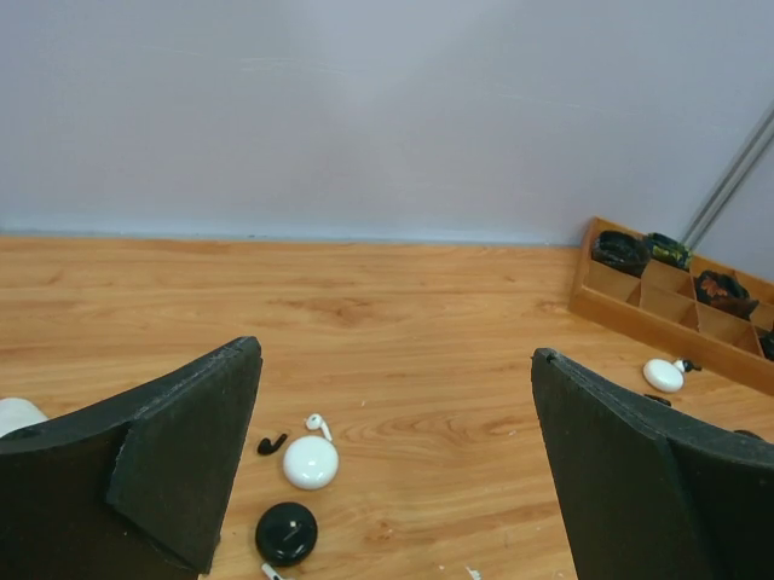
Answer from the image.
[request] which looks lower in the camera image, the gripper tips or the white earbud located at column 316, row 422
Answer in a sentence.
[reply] The white earbud located at column 316, row 422 is lower in the camera image.
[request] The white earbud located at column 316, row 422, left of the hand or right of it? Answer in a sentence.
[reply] Relative to the end effector, the white earbud located at column 316, row 422 falls on the left.
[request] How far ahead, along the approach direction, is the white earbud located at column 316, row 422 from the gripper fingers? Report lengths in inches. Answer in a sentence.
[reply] Measured along the approach axis, the fingertips are short of the white earbud located at column 316, row 422 by 4.7 in.
